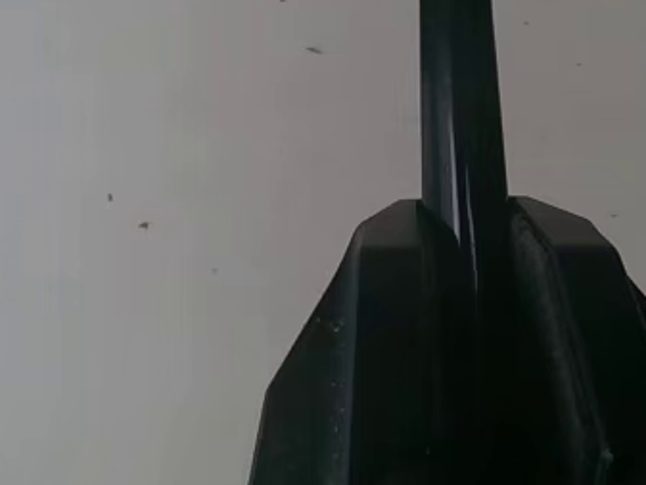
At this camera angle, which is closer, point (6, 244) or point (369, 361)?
point (369, 361)

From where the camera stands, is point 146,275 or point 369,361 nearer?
point 369,361

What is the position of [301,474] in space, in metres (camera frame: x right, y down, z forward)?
(-0.001, 0.018, 0.062)

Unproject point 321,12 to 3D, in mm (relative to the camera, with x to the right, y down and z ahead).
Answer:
(-1, -76, 243)

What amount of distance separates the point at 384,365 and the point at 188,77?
20.3 cm

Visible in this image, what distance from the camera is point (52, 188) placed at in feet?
0.813

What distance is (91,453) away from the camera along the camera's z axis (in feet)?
0.657

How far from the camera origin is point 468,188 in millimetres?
92

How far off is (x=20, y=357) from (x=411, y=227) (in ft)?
0.562

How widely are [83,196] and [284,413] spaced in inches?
7.53

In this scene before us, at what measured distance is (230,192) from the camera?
22.3 cm

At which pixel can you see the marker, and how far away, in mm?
(457, 68), 100 mm

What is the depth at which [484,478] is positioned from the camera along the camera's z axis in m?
0.075

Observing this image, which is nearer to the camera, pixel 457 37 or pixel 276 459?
pixel 276 459

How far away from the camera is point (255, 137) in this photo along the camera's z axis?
23.0 cm

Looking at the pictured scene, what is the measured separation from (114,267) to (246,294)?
1.76 inches

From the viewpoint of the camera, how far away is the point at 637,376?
0.062 meters

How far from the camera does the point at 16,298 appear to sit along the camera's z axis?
233 millimetres
